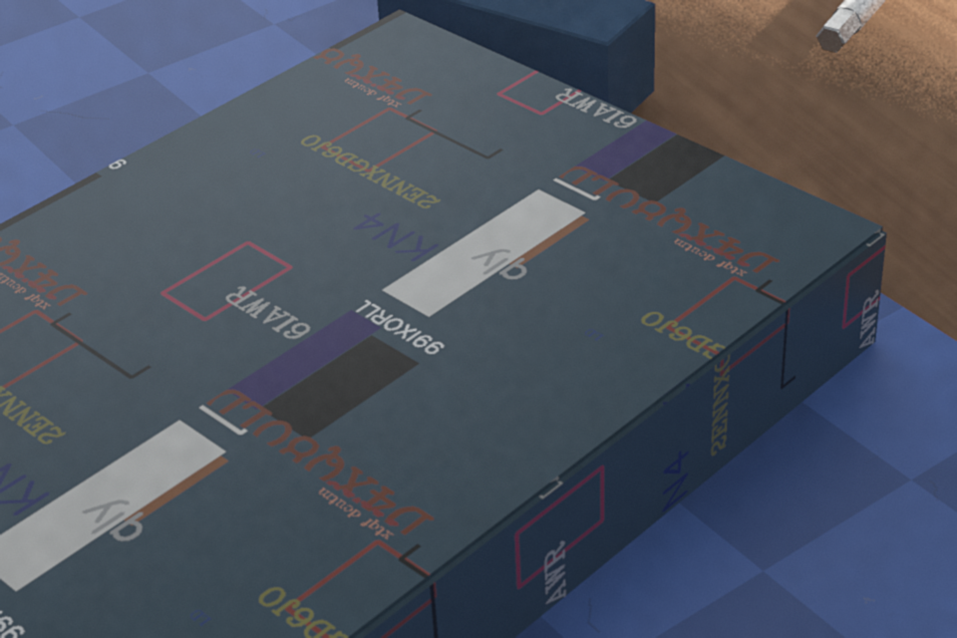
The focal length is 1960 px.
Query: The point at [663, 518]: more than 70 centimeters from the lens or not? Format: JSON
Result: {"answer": false}
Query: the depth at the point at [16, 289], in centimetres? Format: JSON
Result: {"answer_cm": 36.2}
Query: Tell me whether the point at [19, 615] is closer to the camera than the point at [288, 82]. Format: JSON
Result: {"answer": true}
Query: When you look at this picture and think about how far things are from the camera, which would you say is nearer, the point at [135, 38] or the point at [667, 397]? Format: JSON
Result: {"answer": "point at [667, 397]"}
